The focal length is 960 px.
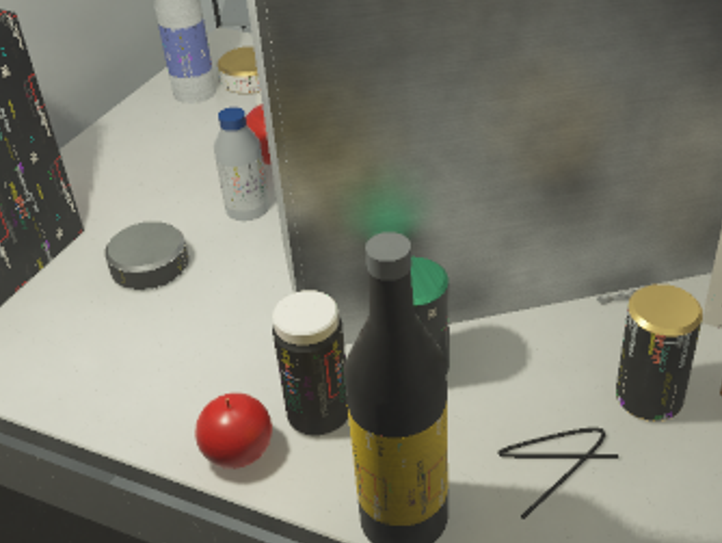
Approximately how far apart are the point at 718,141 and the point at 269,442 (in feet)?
1.703

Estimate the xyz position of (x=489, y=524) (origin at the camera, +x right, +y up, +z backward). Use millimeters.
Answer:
(110, -216, -824)

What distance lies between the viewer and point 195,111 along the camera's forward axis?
4.454 ft

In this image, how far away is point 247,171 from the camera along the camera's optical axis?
3.671 ft

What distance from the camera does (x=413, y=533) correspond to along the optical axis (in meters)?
0.792

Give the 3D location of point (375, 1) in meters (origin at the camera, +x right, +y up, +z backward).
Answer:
(0.011, 0.214, -0.756)

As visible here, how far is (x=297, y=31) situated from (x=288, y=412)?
34.9 cm

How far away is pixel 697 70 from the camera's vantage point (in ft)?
2.810

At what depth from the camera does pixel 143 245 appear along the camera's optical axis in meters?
1.085

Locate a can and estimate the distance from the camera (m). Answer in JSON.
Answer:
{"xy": [238, 70], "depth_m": 1.368}

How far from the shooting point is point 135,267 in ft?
3.474

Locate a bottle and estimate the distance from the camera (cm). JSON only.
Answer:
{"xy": [182, 27], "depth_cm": 129.8}

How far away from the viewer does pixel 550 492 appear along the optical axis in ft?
2.749

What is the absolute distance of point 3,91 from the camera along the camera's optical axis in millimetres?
998
